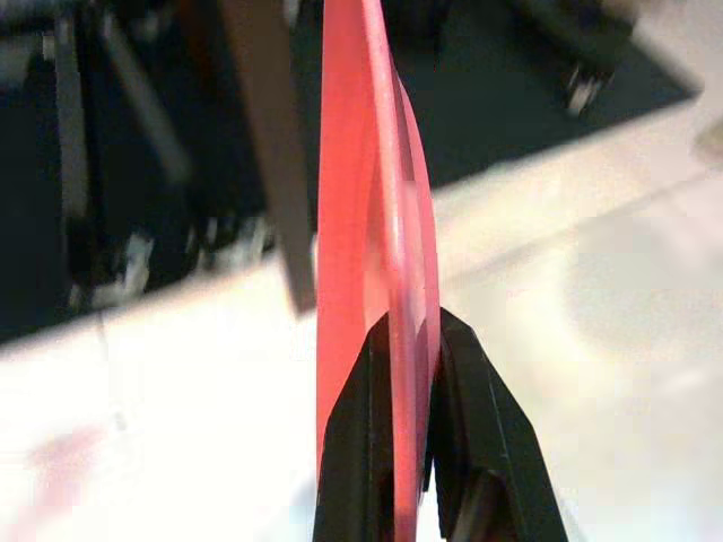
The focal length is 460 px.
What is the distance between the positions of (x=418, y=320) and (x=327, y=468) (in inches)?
1.02

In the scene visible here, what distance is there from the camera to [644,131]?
1.043 m

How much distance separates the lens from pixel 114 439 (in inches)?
27.90

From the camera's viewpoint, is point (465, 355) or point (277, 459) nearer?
point (465, 355)

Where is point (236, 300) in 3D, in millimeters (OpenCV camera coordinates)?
(-230, 63, 829)

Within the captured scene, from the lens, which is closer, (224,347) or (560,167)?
(224,347)

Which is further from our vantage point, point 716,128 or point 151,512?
point 716,128

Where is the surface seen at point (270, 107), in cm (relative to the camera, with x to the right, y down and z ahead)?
(-8.2, -14.1, 40.2)

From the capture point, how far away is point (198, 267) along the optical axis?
0.809m

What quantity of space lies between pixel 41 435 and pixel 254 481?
13.56 inches

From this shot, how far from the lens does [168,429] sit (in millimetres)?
721

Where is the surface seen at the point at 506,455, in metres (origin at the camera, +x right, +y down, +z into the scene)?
(0.021, 0.028, 0.067)

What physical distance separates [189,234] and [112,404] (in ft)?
0.999

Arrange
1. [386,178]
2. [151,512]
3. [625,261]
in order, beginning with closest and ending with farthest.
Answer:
1. [386,178]
2. [151,512]
3. [625,261]

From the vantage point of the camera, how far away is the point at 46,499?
0.665 meters

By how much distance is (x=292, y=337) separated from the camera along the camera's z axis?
79.7cm

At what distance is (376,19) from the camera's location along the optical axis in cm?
7.5

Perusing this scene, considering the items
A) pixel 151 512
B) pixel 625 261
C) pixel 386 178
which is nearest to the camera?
pixel 386 178

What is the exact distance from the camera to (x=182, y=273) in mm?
828

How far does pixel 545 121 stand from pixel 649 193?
27.4 centimetres

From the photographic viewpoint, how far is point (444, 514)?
0.071 metres
